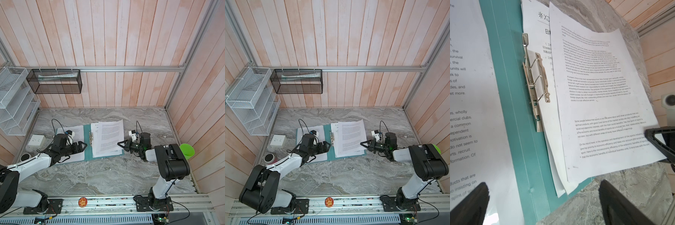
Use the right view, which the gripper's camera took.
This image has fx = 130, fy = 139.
Prompt: Which gripper-frame move puts the fingers right at the bold heading seen at 548,32?
Response: Shift 11mm to the right, 111mm up and 210mm forward.

Prompt: L/R offset to the teal folder seen at 507,97 from the tips?
Response: Probably 47mm to the left.

Prompt: How far forward must the end effector still travel before its fingertips draw even with the teal folder seen at 507,97?
Response: Approximately 98mm.

